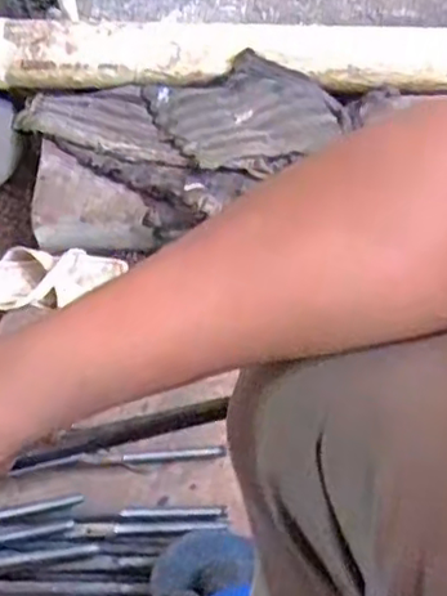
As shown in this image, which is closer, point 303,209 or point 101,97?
point 303,209

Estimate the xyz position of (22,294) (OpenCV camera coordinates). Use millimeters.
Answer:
(-242, -5, 890)

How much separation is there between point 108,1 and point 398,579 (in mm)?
999

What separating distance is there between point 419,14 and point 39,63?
0.574 meters

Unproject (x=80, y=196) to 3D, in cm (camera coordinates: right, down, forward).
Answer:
(-17.6, -12.5, 90.2)

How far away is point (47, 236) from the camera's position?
0.908 metres

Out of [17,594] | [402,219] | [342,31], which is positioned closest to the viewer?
[402,219]

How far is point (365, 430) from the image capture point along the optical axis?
0.874 feet

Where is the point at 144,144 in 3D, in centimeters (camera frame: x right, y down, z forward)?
(-10.0, -19.5, 93.2)

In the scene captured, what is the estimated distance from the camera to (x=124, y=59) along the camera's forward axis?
0.977m

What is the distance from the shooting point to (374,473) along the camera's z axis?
0.874 ft

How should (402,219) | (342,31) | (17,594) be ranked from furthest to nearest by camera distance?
1. (342,31)
2. (17,594)
3. (402,219)

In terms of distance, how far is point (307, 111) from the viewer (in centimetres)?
96.0

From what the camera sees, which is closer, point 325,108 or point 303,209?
point 303,209

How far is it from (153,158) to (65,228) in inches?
5.51

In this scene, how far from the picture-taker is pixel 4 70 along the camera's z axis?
38.61 inches

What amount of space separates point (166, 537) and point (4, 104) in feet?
2.106

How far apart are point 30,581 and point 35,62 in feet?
2.136

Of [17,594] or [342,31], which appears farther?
[342,31]

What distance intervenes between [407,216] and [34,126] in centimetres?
82.9

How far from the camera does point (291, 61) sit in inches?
38.23

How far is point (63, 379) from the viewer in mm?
256

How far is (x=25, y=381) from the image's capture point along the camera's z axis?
25.7 centimetres
